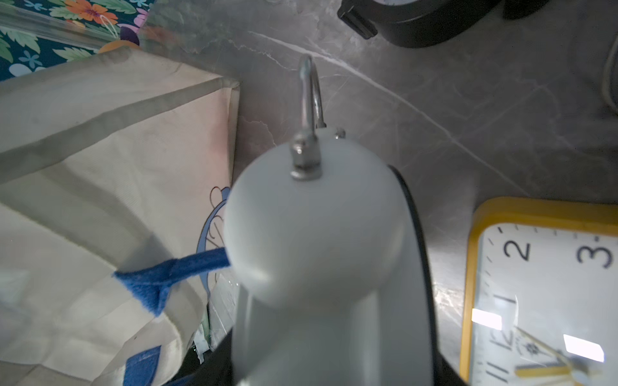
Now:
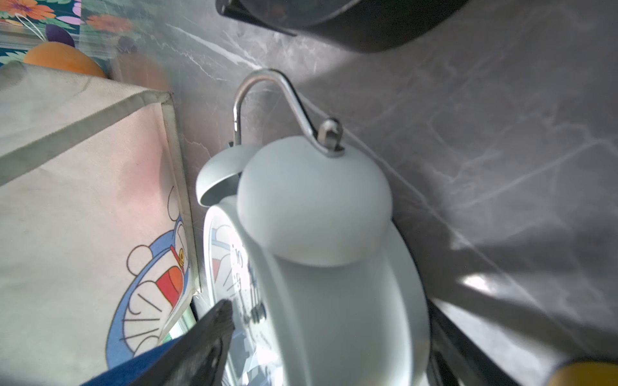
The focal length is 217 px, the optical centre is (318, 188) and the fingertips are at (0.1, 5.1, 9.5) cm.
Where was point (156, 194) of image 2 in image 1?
[226, 155]
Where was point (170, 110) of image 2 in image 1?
[237, 95]
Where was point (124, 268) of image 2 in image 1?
[208, 199]
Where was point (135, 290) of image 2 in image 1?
[213, 219]
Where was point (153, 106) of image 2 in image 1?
[225, 90]
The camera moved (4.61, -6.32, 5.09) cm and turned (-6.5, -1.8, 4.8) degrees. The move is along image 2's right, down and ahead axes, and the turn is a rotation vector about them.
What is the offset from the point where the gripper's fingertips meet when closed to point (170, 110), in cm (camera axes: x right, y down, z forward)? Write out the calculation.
In image 1: (237, 95)
Lens distortion: small
With the camera's turn undone = (237, 95) rotated by (6.5, 1.8, -4.8) degrees = (232, 73)
Shift in x = 232 - 170 = 62 px
Pixels from centre = 232 - 318 = -86 px
Depth = (focal length * move right - pixels from centre * move ahead) / shift = (217 * 4.61 - (-86) * 5.09) / 62 = (1000.37 - (-437.74)) / 62 = 1438.11 / 62 = 23.2 cm
Right of the camera: about -16.0 cm
Down from the camera: about -7.8 cm
Offset = (right, down, depth) - fingertips = (-16.0, -7.8, 23.2) - (0.1, 5.1, 9.5) = (-16.1, -12.9, 13.7) cm
Between the fingers? no
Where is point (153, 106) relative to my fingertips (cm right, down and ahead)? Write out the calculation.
In image 1: (225, 90)
Lens distortion: small
With the camera's turn undone = (225, 90) rotated by (6.5, 1.8, -4.8) degrees = (219, 69)
Shift in x = 219 - 153 = 66 px
Pixels from centre = 219 - 318 = -99 px
Depth = (focal length * move right - pixels from centre * move ahead) / shift = (217 * 4.61 - (-99) * 5.09) / 66 = (1000.37 - (-503.91)) / 66 = 1504.28 / 66 = 22.8 cm
Right of the camera: about -17.6 cm
Down from the camera: about -8.0 cm
Offset = (right, down, depth) - fingertips = (-17.6, -8.0, 22.8) - (0.1, 5.1, 9.5) = (-17.7, -13.1, 13.3) cm
Between the fingers? no
